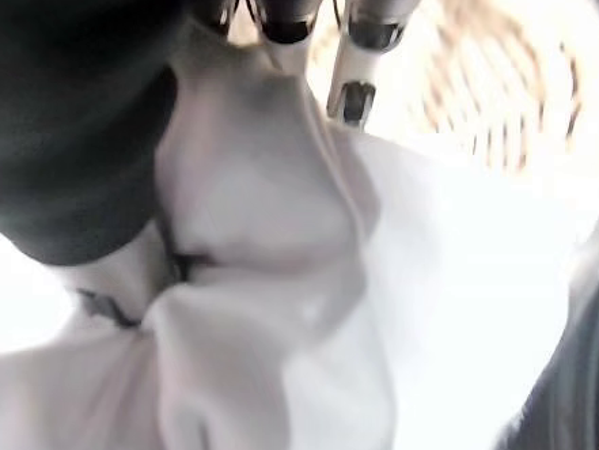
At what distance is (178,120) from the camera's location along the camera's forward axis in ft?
0.250

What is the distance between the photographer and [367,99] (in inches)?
4.78

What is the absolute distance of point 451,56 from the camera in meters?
0.188

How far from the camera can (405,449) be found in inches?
3.75

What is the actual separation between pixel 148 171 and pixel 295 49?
5.0 cm

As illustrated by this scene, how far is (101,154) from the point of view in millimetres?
62

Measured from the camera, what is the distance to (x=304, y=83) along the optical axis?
0.289 ft

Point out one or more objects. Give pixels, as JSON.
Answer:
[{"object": "white cloth", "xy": [262, 341]}]

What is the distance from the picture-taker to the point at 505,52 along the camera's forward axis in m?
0.180

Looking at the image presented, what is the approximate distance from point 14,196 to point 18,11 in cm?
3.1

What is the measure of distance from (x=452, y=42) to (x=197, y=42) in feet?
0.445

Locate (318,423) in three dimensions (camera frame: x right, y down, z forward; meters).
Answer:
(0.003, 0.037, 0.081)

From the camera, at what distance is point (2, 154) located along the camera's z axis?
0.186 feet

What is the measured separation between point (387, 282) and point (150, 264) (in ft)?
0.159

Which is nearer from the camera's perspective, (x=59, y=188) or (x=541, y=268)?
(x=59, y=188)

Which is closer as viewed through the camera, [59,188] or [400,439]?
[59,188]

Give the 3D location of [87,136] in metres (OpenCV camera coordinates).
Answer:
(-0.031, -0.013, 0.059)

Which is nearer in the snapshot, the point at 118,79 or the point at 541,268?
the point at 118,79
